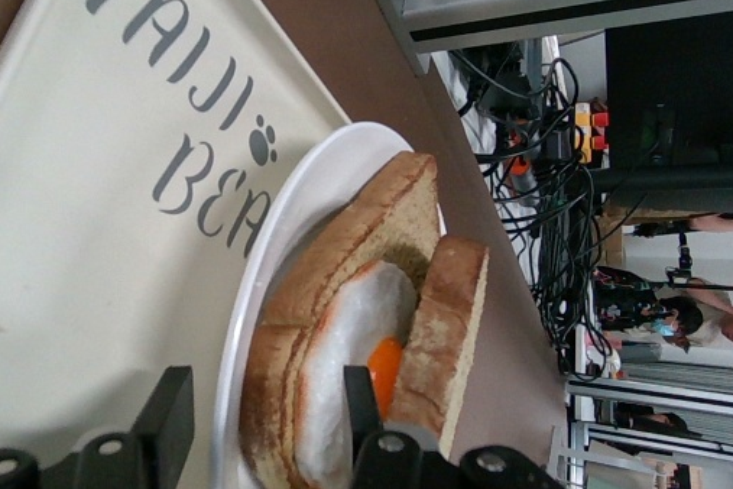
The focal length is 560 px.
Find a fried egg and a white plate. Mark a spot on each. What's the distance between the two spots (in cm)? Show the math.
Fried egg: pixel (363, 329), depth ≈ 21.5 cm
White plate: pixel (341, 164), depth ≈ 22.4 cm
Offset across the image ≈ 6.4 cm
Depth offset = 22.4 − 21.5 = 0.9 cm
Straight-line distance = √(offset across the image² + depth offset²) = √(6.4² + 0.9²) = 6.5 cm
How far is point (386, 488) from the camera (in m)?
0.097
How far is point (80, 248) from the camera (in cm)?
14.8
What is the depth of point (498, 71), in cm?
50.1
